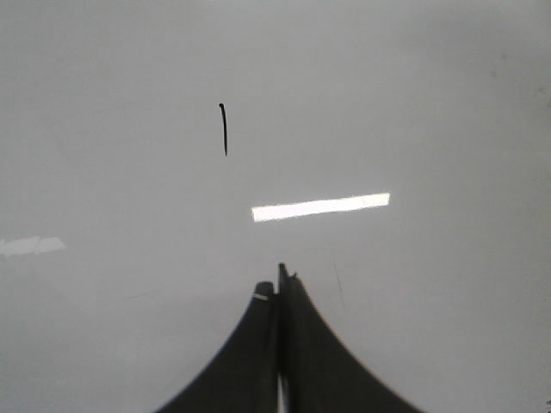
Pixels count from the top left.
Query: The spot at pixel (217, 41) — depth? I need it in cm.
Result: Around 39.8 cm.
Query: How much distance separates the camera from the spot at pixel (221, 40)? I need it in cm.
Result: Around 39.8 cm.
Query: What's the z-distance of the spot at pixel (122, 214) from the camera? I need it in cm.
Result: Around 38.2 cm.
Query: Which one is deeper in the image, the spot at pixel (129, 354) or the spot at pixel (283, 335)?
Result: The spot at pixel (129, 354).
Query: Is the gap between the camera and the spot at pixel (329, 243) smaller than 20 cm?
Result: Nope.
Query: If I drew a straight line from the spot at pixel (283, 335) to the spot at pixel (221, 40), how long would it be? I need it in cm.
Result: Around 36.0 cm.
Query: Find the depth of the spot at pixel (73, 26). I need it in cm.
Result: Around 40.6 cm.
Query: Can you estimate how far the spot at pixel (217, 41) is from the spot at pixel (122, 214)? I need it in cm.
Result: Around 18.2 cm.
